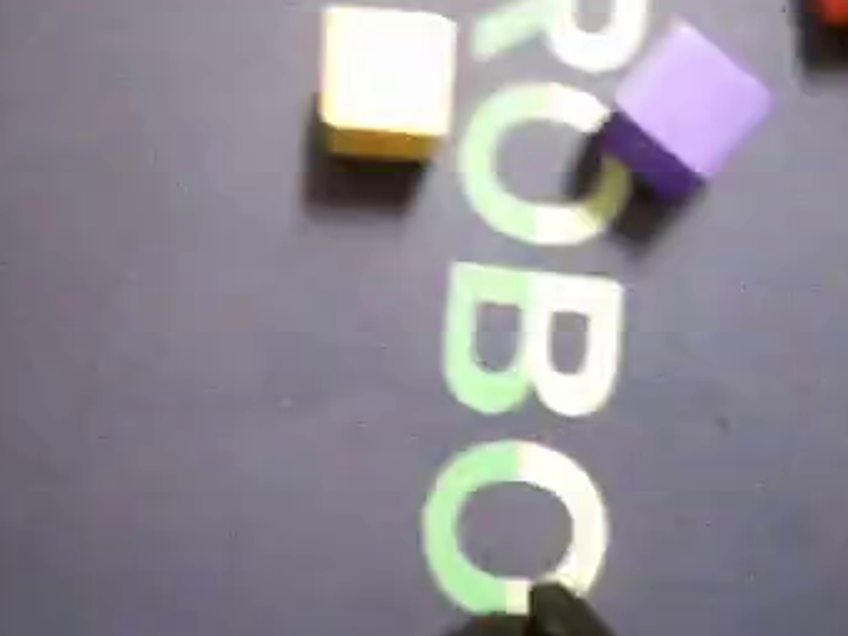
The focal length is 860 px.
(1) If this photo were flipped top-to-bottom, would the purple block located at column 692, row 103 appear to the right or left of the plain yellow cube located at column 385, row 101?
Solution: Right
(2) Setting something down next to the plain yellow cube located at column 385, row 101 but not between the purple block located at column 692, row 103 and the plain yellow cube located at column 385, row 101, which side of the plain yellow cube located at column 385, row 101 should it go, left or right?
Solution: Left
